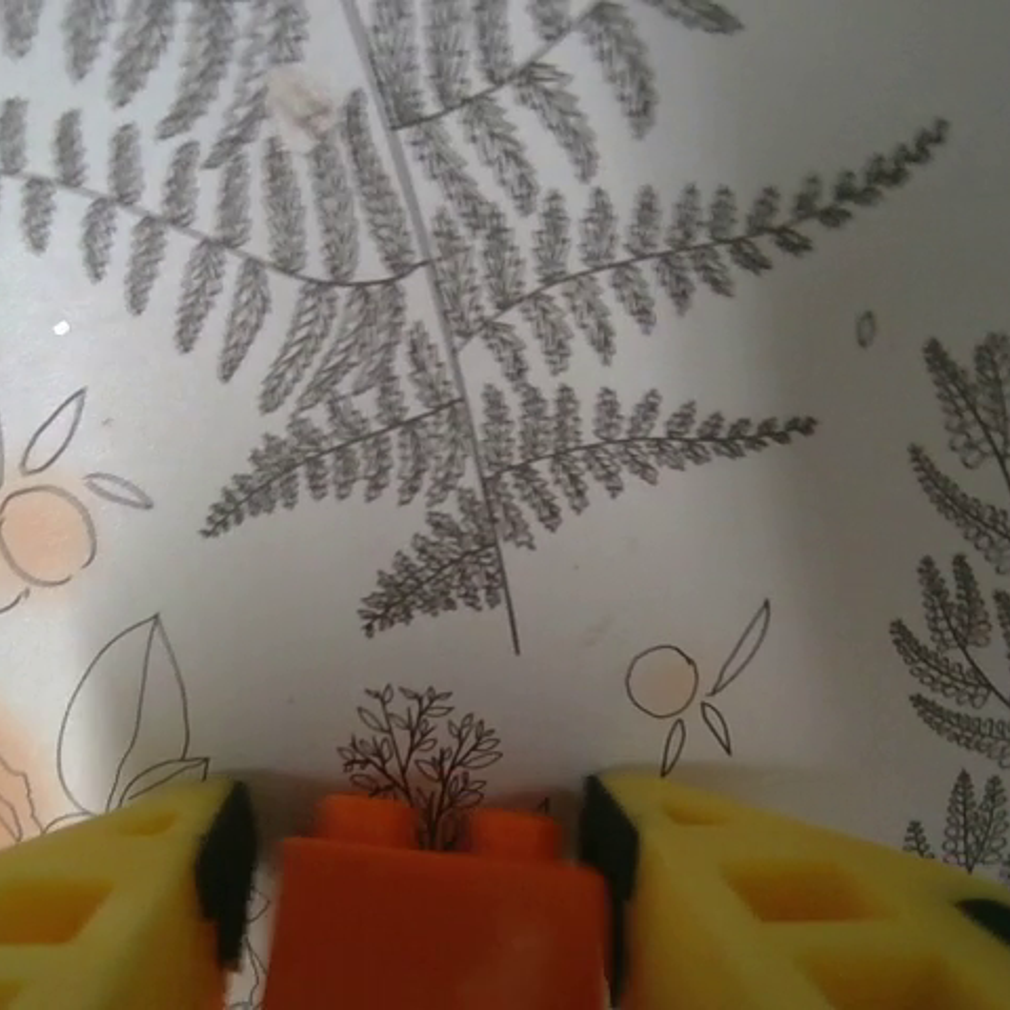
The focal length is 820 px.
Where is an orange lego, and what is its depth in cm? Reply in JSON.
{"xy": [438, 926], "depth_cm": 7.6}
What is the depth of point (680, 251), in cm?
7.6
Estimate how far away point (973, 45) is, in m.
0.072
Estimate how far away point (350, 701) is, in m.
0.089
